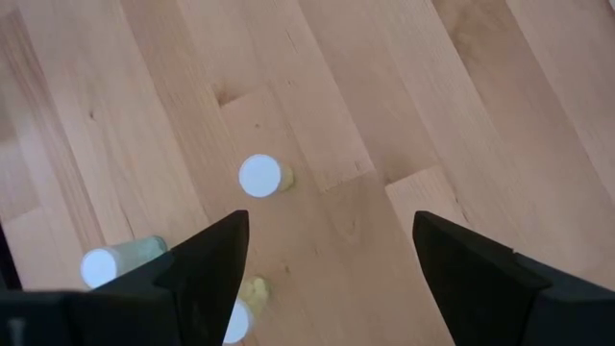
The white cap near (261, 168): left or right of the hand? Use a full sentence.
To line up with the white cap near (261, 168), the gripper must shift left.
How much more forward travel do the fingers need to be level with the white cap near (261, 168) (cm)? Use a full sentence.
Along the gripper's pointing direction, the white cap near (261, 168) lies ahead of the fingertips by 8.2 centimeters.
